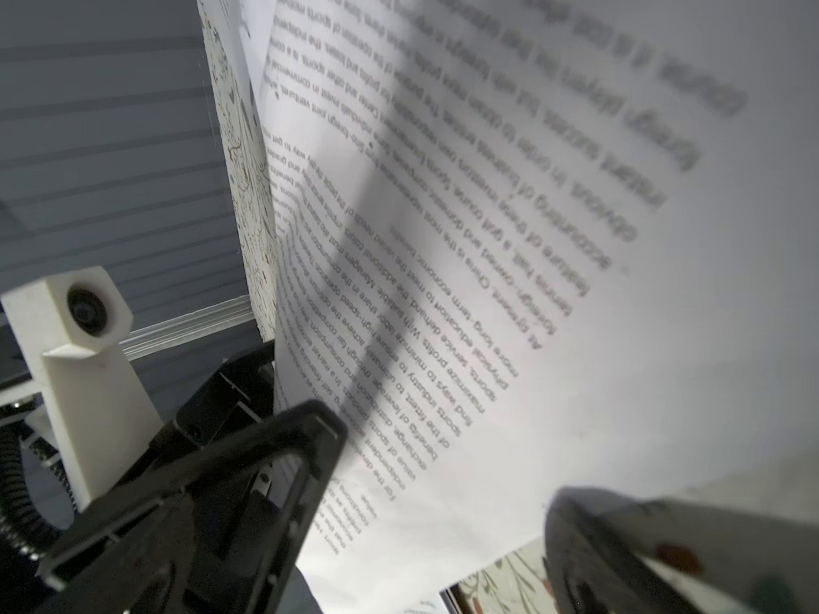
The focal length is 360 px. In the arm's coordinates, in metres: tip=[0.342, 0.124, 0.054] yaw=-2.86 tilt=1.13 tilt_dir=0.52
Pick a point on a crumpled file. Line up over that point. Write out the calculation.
Crumpled file: at (542, 279)
Going straight down, the gripper lands at: (483, 455)
Offset right in the picture ≈ -0.002 m
Offset up in the picture ≈ 0.057 m
Picture right, in the arm's axes = (cos(yaw), sin(yaw)) = (cos(-2.86), sin(-2.86)) = (-0.961, -0.278)
Picture up, in the arm's axes = (-sin(yaw), cos(yaw)) = (0.278, -0.961)
Move = offset right × picture right + offset up × picture up = -0.002 × (-0.961, -0.278) + 0.057 × (0.278, -0.961) = (0.018, -0.054) m
Goal = tip + move = (0.342, 0.124) + (0.018, -0.054) = (0.360, 0.070) m
Distance to move = √(0.018² + (-0.054)²) = 0.057 m
Lined up before the move (within 0.02 m)? 0.057 ≥ 0.02, so no
